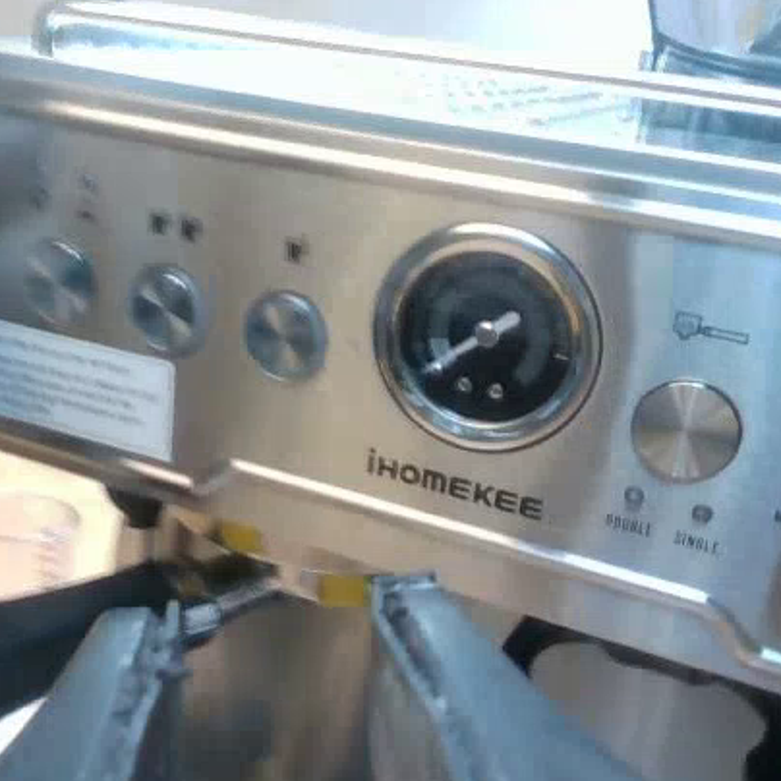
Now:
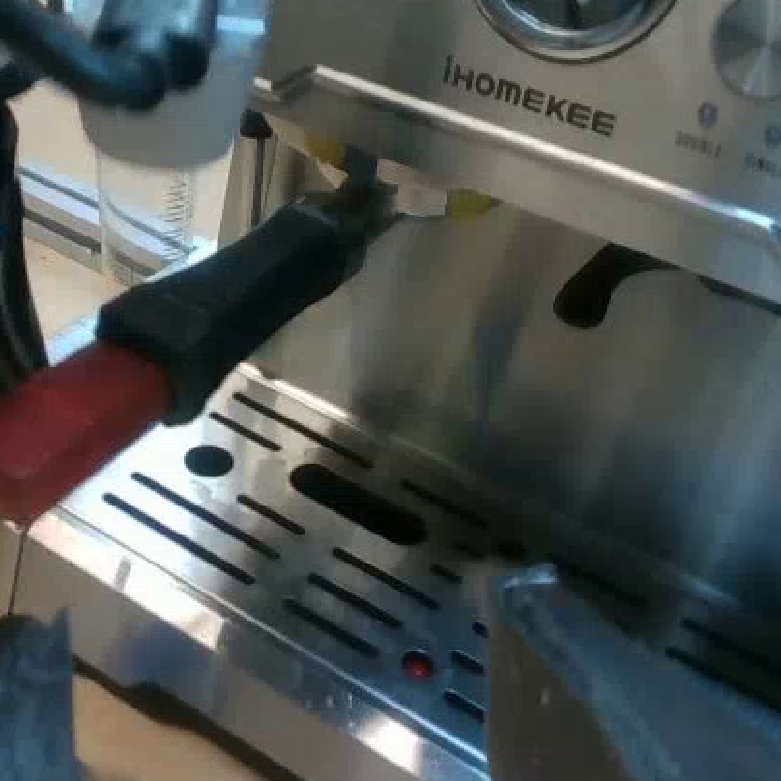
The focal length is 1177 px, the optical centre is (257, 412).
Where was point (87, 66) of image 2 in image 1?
moved
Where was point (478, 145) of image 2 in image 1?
[403, 530]
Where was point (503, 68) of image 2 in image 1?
[426, 459]
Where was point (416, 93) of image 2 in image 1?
[337, 483]
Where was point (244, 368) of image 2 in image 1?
hidden
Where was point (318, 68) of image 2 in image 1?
[233, 462]
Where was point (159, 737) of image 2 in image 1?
out of view
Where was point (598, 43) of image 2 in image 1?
[517, 434]
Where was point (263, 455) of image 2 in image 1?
out of view
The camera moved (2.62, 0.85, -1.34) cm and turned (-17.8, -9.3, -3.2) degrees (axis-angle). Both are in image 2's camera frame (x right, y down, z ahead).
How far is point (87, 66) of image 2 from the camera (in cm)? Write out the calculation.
Match in image 1: it moved, so can't triangulate
Depth by eye ≈ 18.2 cm
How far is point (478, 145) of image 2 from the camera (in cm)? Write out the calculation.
Match in image 1: (403, 530)
Lens distortion: small
Without the rotation = (403, 530) rotated by (17.8, 9.3, 3.2) degrees = (612, 171)
Parallax in x = 612 - 478 = 134 px
Pixels from centre = 612 - 257 = 355 px
Depth = (focal length * move right - pixels from centre * move ahead) / parallax = (1177 * 2.62 - 355 * (-1.34)) / 134 = (3083.74 - (-475.7)) / 134 = 3559.44 / 134 = 26.6 cm
